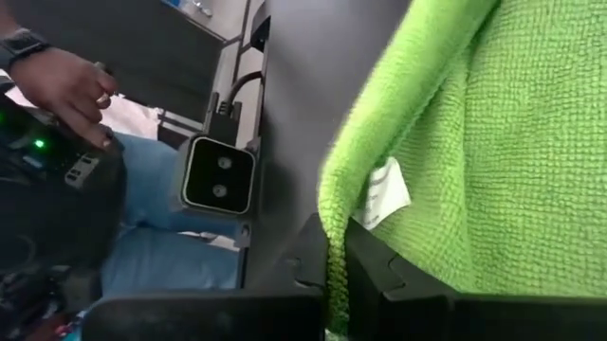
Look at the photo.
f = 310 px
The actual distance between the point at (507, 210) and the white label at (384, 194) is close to 38 millimetres.
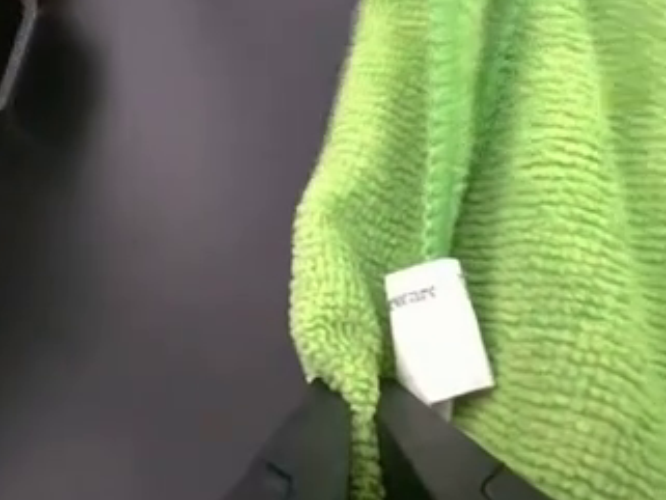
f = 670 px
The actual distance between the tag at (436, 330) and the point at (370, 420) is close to 21 millimetres.
